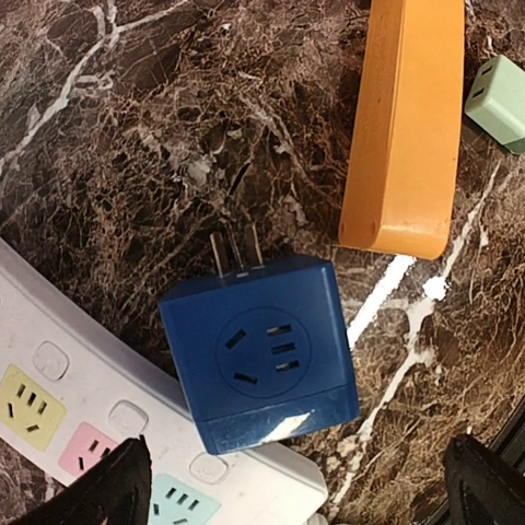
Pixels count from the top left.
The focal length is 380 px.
[request] Once the picture is given a quarter turn to the left, is the plug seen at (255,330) positioned higher or lower than the white power strip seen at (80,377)?
[reply] higher
[request] Which gripper side, left or right, should face the white power strip for a sideways push, as the camera sees it?
[reply] left
